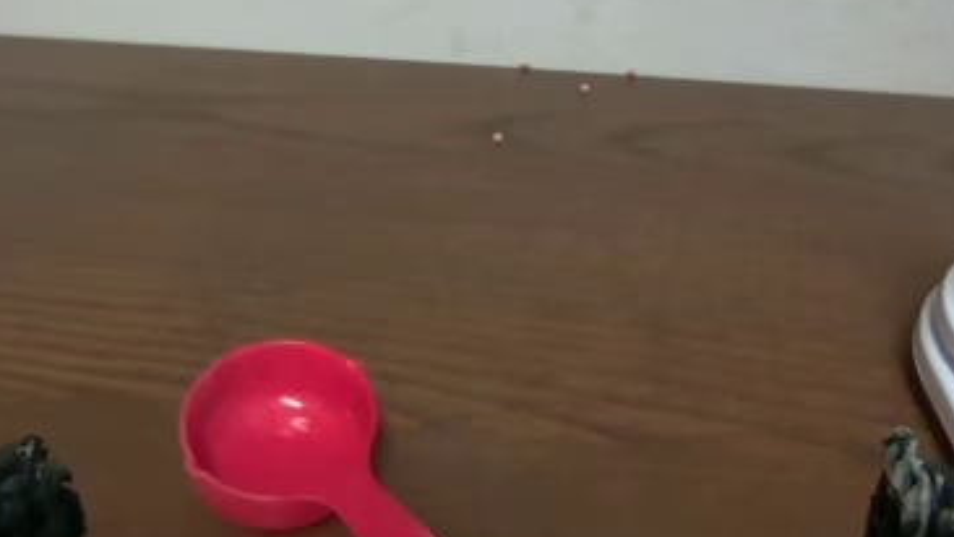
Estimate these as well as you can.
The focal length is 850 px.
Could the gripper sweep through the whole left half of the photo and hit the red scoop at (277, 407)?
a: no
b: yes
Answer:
b
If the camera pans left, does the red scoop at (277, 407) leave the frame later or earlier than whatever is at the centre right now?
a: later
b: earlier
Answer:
a
